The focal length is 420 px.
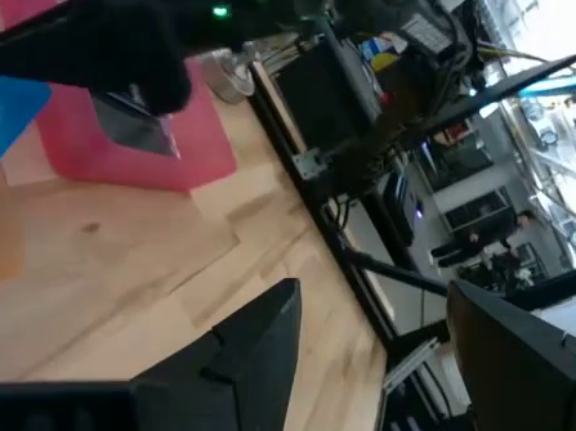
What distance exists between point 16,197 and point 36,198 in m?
0.014

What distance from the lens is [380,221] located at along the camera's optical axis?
102.4 centimetres

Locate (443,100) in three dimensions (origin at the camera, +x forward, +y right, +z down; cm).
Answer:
(51.6, 20.0, -14.7)

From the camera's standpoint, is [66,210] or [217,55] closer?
[66,210]

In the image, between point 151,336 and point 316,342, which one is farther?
point 316,342

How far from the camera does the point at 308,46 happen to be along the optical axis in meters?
1.071

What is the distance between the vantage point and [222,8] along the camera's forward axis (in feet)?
0.875

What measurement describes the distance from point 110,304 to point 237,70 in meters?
0.445

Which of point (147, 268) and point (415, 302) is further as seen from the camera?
point (415, 302)

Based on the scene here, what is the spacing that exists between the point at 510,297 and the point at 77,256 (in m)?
0.666

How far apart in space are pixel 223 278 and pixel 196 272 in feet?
0.134

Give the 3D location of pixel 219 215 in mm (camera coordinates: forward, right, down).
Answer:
(520, -81, 0)

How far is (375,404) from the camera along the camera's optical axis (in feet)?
2.110

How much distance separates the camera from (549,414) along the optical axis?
0.058 metres

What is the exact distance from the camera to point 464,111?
83.6cm

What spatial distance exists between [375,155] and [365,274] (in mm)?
239

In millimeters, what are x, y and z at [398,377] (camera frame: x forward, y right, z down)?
(719, 198, 290)

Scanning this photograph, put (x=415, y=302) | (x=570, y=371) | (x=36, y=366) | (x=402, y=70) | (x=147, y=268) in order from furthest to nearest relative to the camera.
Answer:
(x=415, y=302), (x=402, y=70), (x=147, y=268), (x=36, y=366), (x=570, y=371)

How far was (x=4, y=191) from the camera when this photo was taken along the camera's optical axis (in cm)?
32.1

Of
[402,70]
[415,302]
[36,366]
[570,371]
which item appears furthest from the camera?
[415,302]

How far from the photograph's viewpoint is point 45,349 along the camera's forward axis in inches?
11.63

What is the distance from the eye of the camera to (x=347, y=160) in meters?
0.776

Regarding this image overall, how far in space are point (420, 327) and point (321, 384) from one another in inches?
12.82
